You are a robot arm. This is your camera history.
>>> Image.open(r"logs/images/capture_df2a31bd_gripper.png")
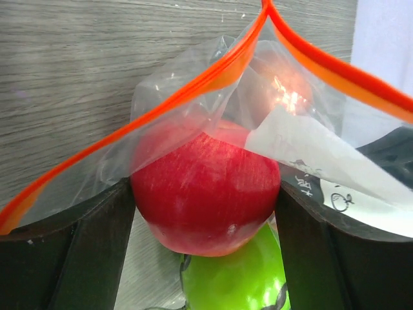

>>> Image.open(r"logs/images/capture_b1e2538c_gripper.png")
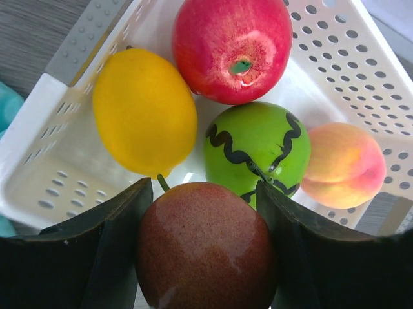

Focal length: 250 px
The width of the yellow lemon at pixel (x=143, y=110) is 6 cm.
